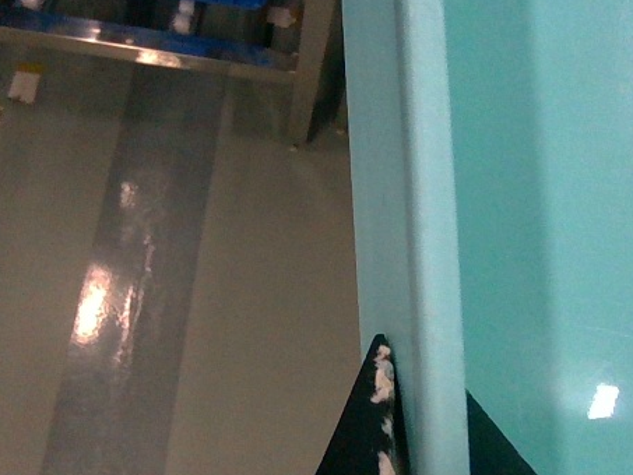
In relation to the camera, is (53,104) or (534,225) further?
(53,104)

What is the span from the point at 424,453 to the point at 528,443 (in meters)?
0.101

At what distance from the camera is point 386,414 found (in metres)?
0.073

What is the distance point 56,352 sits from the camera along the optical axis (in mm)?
908

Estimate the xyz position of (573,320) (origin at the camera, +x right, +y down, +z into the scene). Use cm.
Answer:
(7.3, 2.4, 15.8)

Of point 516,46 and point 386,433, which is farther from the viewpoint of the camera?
point 516,46

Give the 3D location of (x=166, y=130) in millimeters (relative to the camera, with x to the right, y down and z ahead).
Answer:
(-273, -197, 1045)

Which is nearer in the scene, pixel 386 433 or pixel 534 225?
pixel 386 433

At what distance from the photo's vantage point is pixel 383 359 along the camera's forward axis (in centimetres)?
7.8

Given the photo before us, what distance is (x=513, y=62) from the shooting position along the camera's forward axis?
16.2 cm

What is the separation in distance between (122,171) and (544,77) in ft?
3.132

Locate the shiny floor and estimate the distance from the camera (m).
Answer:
[97, 301], 0.935 m

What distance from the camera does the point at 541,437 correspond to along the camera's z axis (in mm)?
153

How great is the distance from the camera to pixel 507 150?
16.0cm

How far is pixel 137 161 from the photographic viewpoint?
102.9 cm

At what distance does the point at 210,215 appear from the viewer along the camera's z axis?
3.288 feet

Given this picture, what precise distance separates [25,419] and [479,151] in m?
0.910
